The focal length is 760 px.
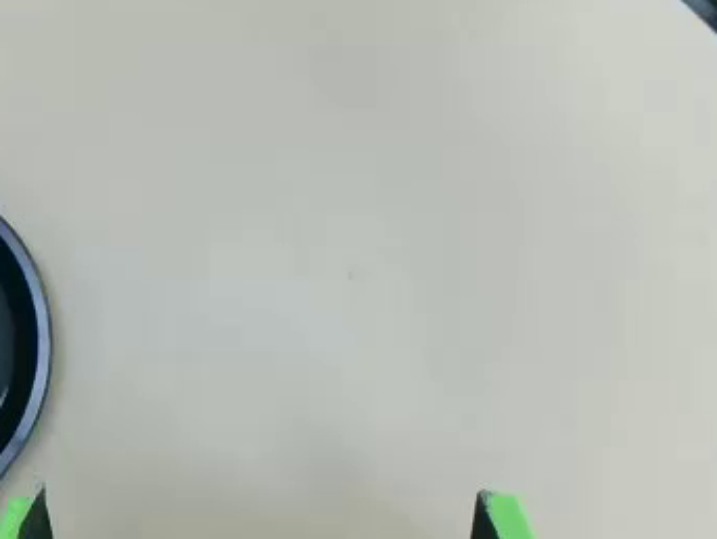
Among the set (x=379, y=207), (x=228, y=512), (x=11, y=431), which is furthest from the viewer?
(x=379, y=207)

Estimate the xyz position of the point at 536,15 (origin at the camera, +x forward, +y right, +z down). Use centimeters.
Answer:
(31.2, 8.0, -11.0)

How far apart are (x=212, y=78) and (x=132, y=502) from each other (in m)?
0.15

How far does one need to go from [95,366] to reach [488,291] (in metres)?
0.14

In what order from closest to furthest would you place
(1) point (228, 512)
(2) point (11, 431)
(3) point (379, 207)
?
(2) point (11, 431) < (1) point (228, 512) < (3) point (379, 207)

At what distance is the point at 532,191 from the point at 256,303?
4.65 inches

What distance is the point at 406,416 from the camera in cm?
26.0

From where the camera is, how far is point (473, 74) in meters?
0.30

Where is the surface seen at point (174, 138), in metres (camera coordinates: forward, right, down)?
(0.258, -0.064, -0.047)

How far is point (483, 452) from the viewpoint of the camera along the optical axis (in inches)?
10.43

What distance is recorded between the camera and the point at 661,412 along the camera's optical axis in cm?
28.9

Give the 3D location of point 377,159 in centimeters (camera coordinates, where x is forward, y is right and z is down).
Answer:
(27.7, 0.7, -4.0)

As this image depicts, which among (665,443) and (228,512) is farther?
(665,443)

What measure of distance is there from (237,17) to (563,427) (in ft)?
0.65

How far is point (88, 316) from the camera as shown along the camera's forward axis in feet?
0.78

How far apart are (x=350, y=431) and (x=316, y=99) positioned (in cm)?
12.1

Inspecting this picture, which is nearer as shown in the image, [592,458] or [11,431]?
[11,431]

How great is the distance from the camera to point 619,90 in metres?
0.32

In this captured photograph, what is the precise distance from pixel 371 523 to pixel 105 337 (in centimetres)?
11.0

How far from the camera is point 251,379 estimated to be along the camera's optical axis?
24.8 centimetres

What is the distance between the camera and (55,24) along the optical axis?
255 mm

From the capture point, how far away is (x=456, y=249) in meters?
0.28

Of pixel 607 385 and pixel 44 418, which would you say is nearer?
pixel 44 418
